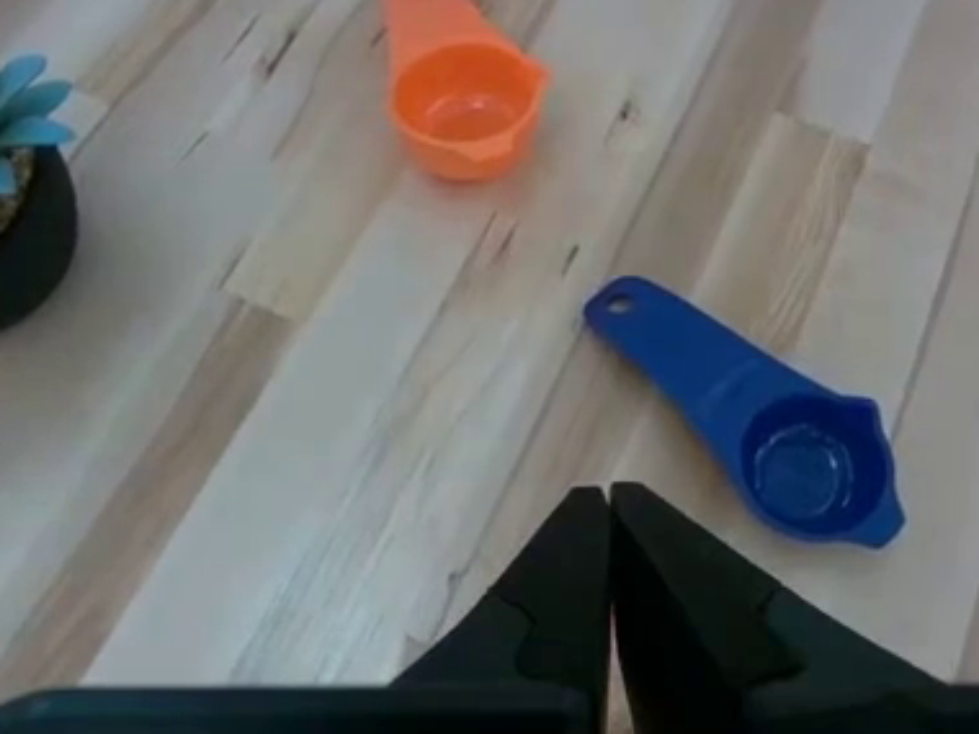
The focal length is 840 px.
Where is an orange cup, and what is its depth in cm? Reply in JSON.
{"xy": [465, 83], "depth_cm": 35.1}
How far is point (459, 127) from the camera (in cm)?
35.3
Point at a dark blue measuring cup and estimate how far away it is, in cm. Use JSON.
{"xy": [792, 433], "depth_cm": 29.7}
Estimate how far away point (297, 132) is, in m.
0.362
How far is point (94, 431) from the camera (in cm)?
30.9
